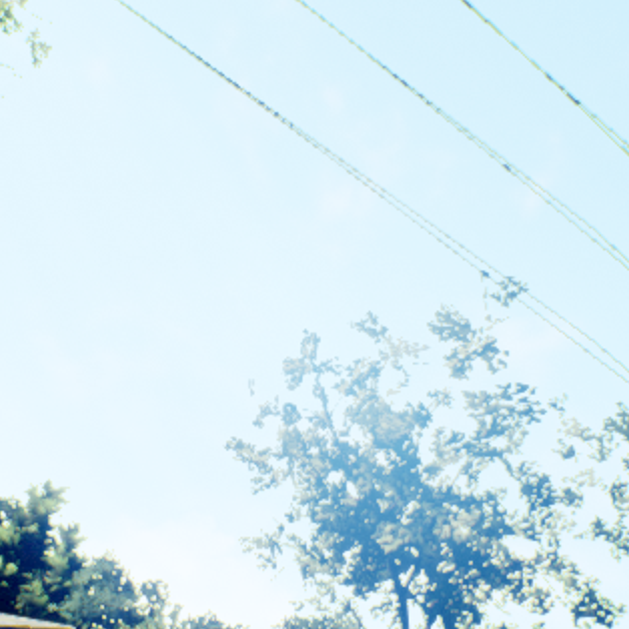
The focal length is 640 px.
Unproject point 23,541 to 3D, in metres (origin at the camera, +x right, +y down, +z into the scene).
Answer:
(-28.50, 22.16, 59.07)

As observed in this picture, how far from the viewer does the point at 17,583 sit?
5626 cm

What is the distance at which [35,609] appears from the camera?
62731 millimetres

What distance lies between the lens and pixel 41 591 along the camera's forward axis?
6343 cm

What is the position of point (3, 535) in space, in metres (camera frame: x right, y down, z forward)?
(-29.71, 21.06, 57.55)

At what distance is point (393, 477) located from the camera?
2470 centimetres

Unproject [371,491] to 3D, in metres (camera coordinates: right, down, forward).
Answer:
(2.17, 7.14, 25.39)

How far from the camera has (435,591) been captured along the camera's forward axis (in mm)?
22878

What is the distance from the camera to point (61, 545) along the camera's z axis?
6693 cm

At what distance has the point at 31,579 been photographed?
2374 inches

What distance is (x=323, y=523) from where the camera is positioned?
27893 mm

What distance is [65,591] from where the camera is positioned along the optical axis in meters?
64.7
